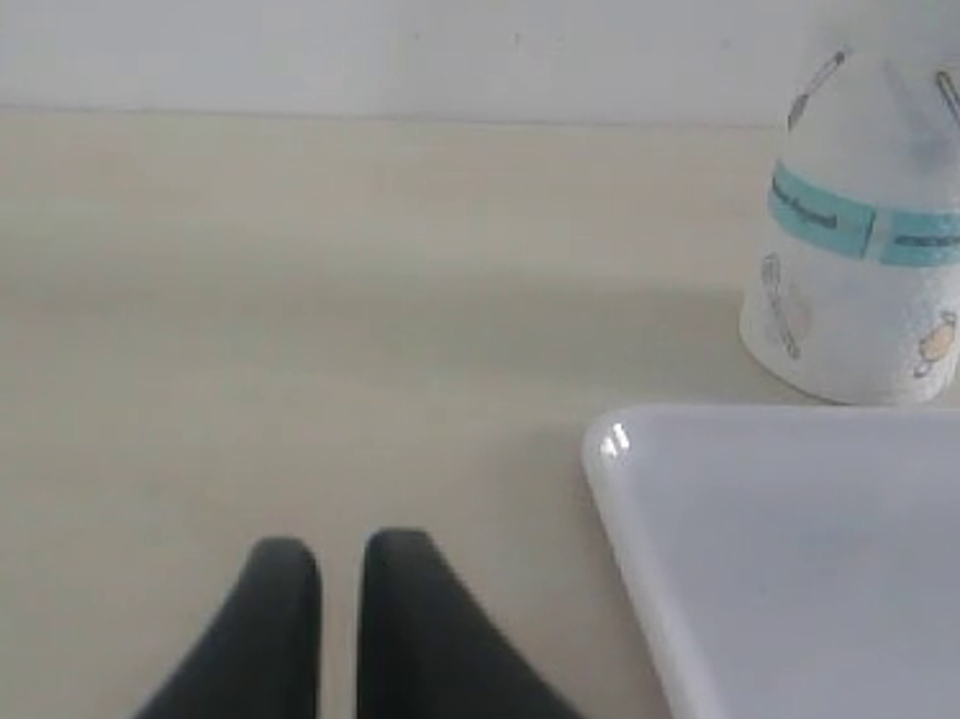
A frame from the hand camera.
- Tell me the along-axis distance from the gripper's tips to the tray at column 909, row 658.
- ~20.8 cm
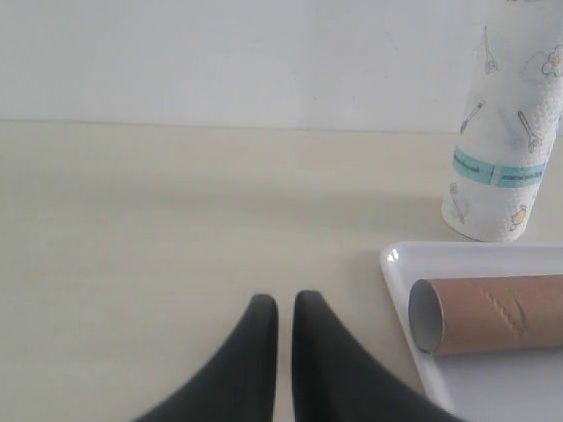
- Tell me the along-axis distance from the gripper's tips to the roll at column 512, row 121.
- ~31.6 cm
